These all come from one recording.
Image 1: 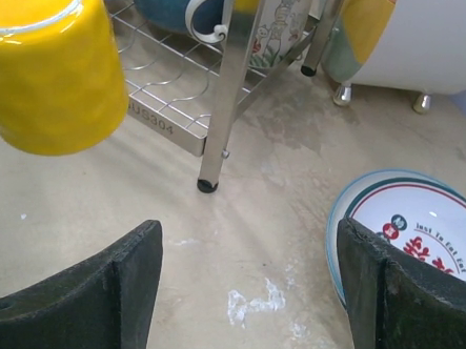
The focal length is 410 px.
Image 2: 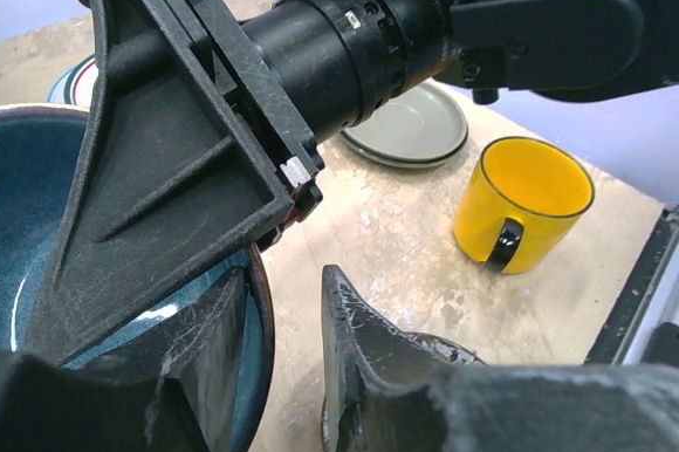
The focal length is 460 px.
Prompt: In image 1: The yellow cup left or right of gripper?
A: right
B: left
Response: B: left

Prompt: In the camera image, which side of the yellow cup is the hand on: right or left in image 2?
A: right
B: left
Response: B: left

